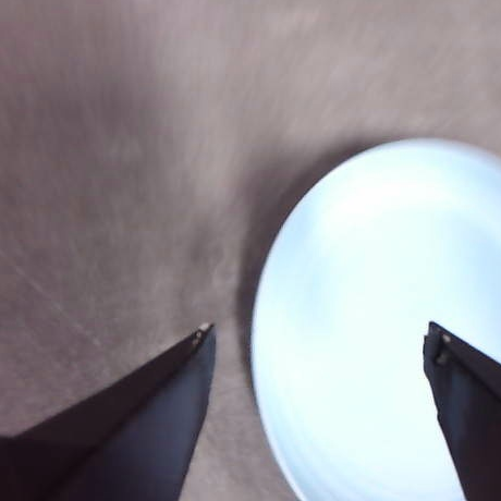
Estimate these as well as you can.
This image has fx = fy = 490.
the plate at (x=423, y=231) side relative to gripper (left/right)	right
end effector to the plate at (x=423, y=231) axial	145 mm
